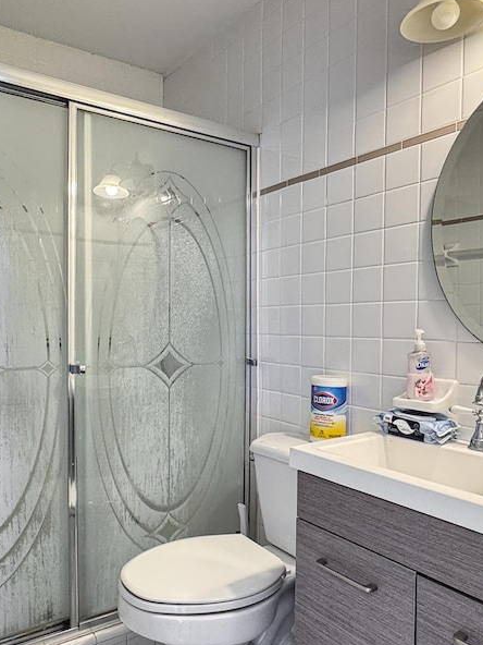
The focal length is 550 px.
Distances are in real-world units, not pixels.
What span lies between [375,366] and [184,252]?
0.82 m

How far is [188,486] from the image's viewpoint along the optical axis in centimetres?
202

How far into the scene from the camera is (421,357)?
1452mm

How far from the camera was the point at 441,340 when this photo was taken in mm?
1447

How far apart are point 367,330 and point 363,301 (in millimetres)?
90

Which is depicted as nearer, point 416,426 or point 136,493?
point 416,426

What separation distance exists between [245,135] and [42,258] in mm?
904

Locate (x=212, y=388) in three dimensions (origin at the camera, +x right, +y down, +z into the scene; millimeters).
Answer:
(-110, 253, 2081)

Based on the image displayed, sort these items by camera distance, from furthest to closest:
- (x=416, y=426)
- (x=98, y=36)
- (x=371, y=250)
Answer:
(x=98, y=36)
(x=371, y=250)
(x=416, y=426)

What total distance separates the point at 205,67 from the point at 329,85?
2.72ft

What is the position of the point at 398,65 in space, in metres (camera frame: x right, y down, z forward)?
(0.44, -0.72, 1.60)

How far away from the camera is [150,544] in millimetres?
1930

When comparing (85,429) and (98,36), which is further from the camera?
(98,36)

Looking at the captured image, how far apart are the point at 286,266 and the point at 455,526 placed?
47.7 inches

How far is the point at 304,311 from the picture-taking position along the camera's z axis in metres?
1.91

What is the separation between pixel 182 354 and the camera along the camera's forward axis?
201 cm

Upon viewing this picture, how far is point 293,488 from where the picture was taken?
160 cm

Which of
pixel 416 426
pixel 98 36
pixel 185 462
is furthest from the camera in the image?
pixel 98 36

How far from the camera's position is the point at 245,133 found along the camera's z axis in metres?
2.13

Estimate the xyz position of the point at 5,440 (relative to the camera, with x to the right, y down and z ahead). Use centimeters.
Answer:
(-73, 37, 167)

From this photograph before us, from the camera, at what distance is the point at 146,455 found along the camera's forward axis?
1924 millimetres

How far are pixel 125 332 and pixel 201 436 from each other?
500 mm

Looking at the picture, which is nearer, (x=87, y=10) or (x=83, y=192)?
(x=83, y=192)
